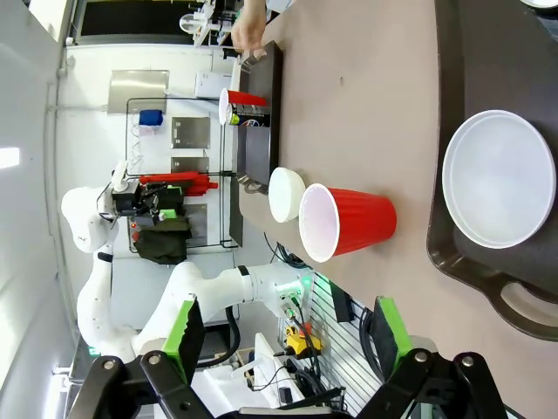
How far back from the lens is the lone red cup near [344, 223]? No need to be exact. Say it as you would aloud.

thirty-five centimetres

Compute the depth of the cream bowl near [287, 195] in camera coordinates. No need to be exact. Say it as you would aloud.

sixty-one centimetres

what is distance of the spot at [126, 51] to the camera
No need to be exact. Say it as you would aloud.

three hundred six centimetres

